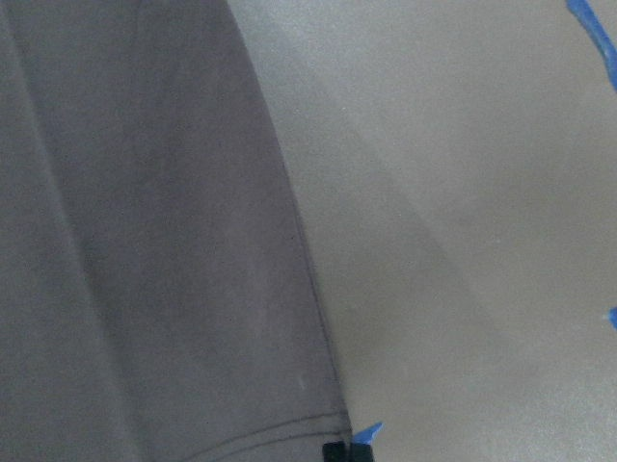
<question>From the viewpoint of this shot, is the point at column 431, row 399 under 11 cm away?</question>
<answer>no</answer>
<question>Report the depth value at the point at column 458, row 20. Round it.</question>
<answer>22 cm</answer>
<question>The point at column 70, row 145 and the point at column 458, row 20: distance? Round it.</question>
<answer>21 cm</answer>
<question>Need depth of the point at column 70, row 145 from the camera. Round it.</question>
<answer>23 cm</answer>
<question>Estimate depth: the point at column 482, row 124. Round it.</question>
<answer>22 cm</answer>
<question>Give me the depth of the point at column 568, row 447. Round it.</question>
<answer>21 cm</answer>
